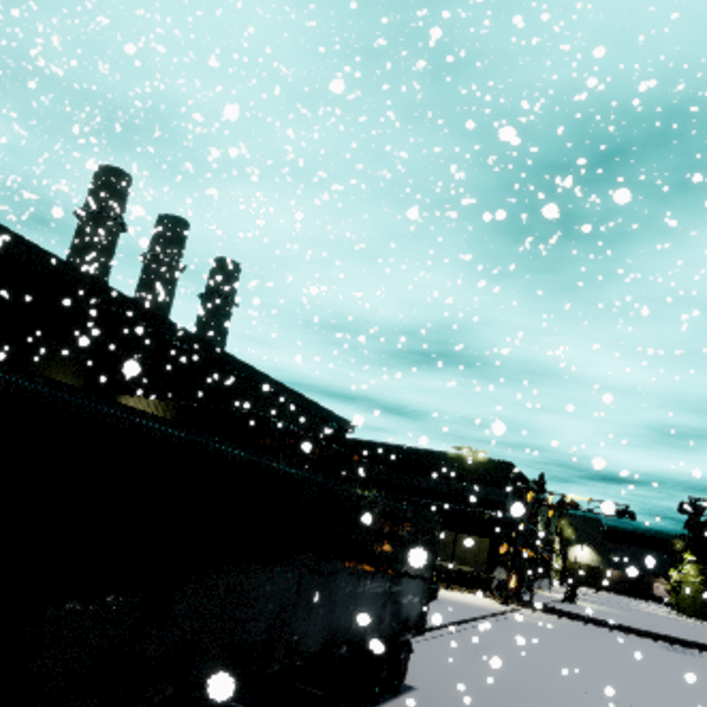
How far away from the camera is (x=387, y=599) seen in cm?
1364

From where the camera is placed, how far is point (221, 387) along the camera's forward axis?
122 ft

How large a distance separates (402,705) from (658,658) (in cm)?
2676

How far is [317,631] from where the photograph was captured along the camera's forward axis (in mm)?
10620

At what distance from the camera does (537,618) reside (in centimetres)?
4400

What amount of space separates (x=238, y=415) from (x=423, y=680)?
39.8 ft

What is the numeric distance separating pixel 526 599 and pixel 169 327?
41451 millimetres

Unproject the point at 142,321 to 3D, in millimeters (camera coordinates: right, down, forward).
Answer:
(-9576, -1292, 29907)

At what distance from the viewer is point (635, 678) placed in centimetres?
2616

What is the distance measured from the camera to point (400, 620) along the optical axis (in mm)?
14534

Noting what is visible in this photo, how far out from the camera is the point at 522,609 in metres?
46.6

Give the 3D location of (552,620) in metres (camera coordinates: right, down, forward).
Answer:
(12.61, 17.51, 44.90)

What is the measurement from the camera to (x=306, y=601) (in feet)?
33.4

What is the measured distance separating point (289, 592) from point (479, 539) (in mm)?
46520

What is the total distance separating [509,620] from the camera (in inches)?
1510

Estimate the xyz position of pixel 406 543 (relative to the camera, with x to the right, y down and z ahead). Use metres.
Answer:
(1.06, 4.10, 14.50)
